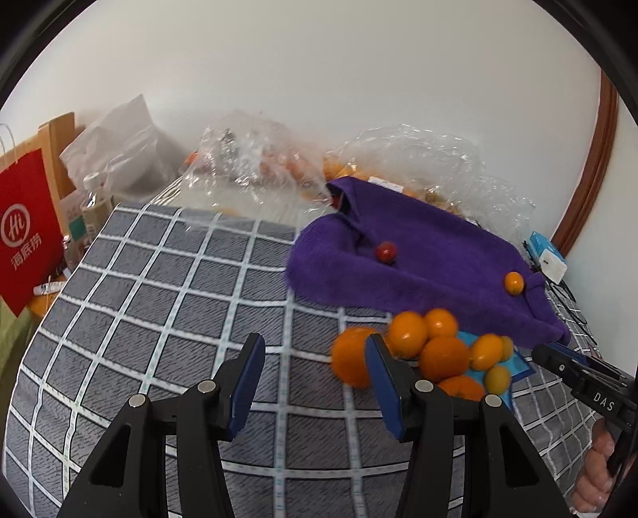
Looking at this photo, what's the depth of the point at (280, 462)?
The distance between the lens and the point at (280, 462) is 0.101 metres.
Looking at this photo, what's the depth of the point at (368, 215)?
The distance between the lens and the point at (368, 215) is 0.319 metres.
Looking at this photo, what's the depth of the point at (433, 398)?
The distance between the lens and the point at (433, 398) is 0.066 metres.
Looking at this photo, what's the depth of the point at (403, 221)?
The distance between the lens and the point at (403, 221) is 0.332 metres.
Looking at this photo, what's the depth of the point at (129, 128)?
The distance between the lens and the point at (129, 128) is 0.263 metres.
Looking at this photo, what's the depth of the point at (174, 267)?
The distance between the lens and the point at (174, 267) is 0.183 metres.
